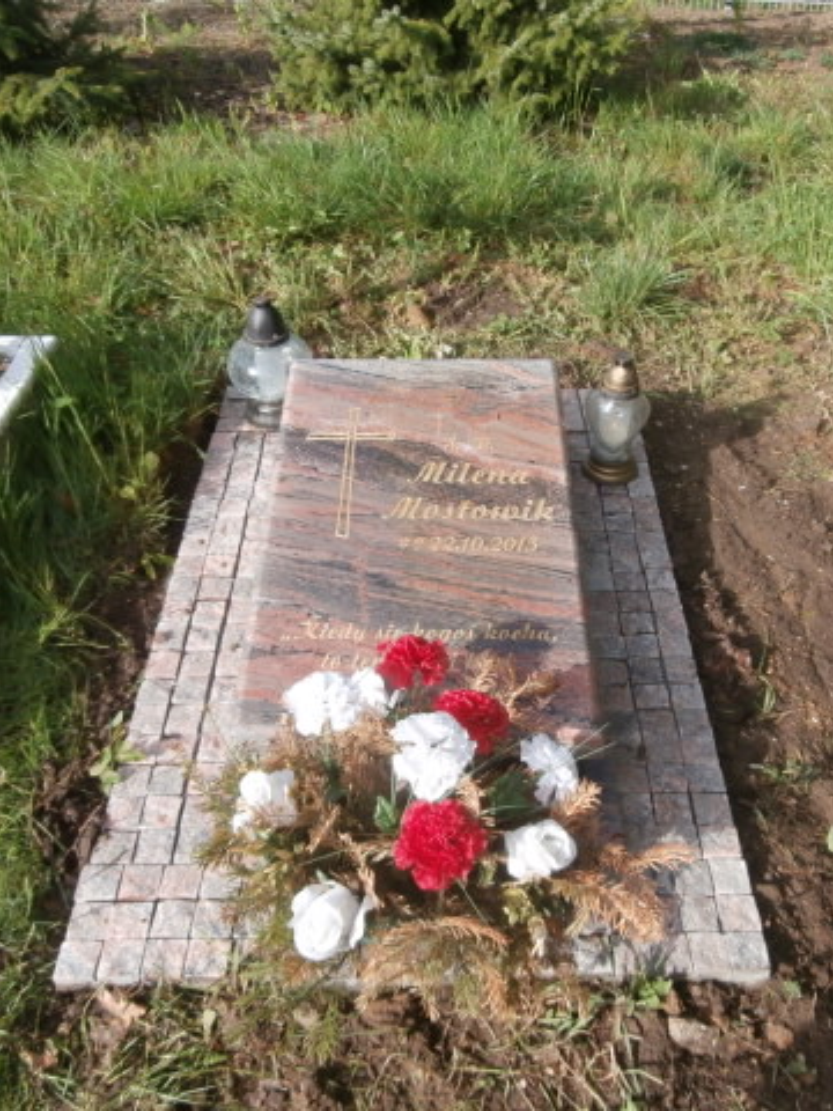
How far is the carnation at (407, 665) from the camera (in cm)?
138.0
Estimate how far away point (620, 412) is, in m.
1.838
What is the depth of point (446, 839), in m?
1.006
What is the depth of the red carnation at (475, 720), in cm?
115.0
